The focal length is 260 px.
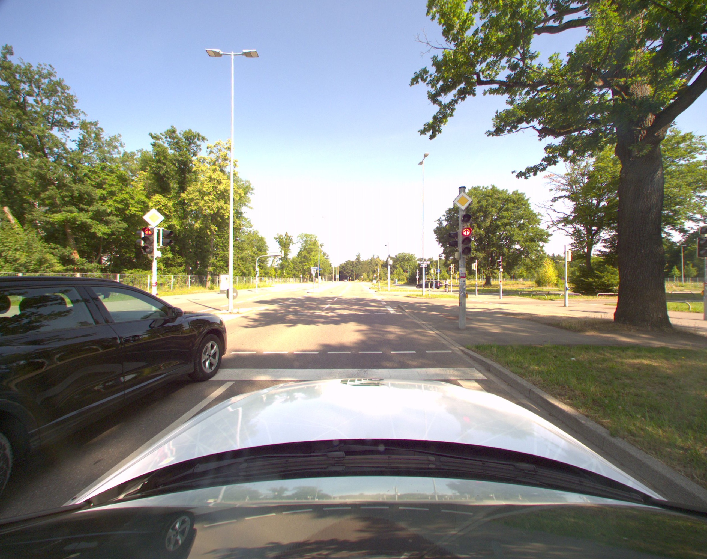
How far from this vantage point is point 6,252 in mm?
18278

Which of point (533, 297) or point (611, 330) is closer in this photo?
point (611, 330)

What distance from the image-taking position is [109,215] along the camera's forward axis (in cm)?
2670

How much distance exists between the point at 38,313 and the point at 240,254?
182ft

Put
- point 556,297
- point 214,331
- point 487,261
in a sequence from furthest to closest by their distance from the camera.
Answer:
1. point 487,261
2. point 556,297
3. point 214,331

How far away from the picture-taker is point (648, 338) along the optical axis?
6280 mm

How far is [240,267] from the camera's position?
53.5 meters

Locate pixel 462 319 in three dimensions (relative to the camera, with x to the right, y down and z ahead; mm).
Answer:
(3735, 1484, 9520)

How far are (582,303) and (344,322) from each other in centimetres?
1651

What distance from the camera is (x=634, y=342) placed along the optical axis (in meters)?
6.01

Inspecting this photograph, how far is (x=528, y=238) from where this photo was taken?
45991mm

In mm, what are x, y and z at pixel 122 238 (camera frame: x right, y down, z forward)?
(-25250, -4111, 28252)

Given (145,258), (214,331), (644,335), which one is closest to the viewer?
(214,331)

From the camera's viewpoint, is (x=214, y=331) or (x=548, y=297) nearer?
(x=214, y=331)

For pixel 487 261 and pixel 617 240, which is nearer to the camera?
pixel 617 240

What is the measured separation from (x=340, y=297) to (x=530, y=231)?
40.8 meters

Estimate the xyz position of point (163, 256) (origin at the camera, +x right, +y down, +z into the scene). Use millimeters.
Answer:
(-23983, -2626, 32609)

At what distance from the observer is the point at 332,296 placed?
24.2m

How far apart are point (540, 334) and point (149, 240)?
3613cm

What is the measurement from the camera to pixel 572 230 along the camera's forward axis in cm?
2486

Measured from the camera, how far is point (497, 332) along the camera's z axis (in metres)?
7.32

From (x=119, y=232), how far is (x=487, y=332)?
35911 mm

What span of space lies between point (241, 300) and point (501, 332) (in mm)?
19696
